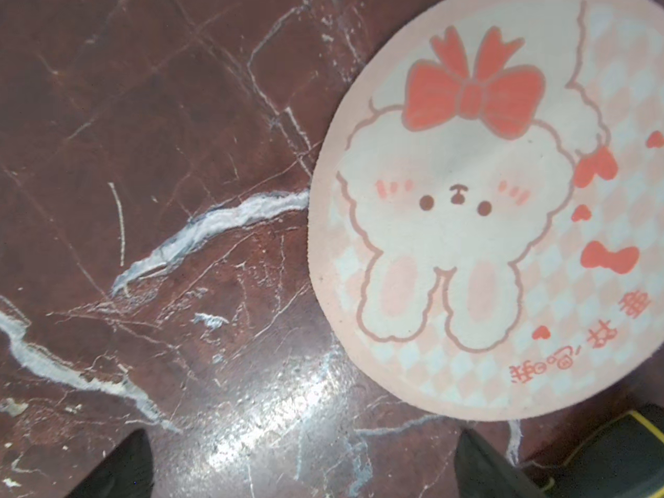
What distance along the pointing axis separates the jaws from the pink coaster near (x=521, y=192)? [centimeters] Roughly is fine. 8 cm
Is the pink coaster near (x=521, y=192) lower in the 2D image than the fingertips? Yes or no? No
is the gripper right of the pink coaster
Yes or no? No
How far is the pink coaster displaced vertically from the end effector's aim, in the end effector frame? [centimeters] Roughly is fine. 4 cm up
